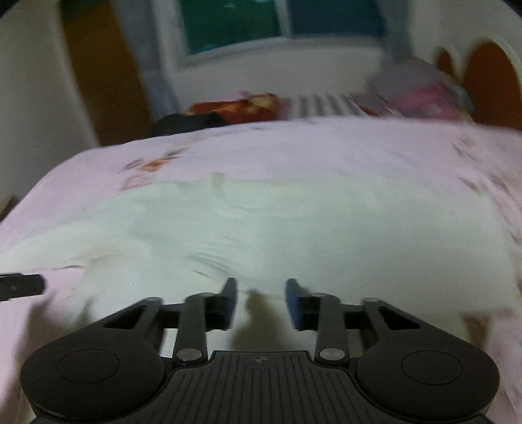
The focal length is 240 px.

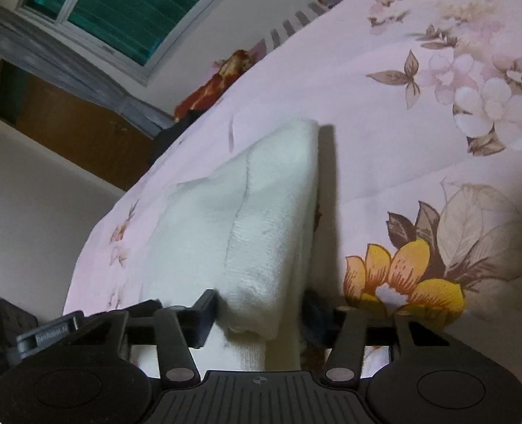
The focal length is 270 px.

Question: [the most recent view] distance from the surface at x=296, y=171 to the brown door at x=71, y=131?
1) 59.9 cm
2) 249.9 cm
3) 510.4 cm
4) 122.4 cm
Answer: 2

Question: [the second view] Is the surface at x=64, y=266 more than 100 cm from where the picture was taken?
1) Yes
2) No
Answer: 1

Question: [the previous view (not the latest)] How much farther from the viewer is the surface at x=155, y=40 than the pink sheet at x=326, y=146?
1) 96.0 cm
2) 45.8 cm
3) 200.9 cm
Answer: 1

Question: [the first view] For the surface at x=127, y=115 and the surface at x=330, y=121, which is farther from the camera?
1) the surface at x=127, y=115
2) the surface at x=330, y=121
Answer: 1

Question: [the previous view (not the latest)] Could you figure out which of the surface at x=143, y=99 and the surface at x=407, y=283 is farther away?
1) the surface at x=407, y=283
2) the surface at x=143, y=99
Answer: 2

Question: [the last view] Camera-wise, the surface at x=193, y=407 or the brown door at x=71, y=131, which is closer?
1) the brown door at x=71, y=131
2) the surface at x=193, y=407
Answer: 2

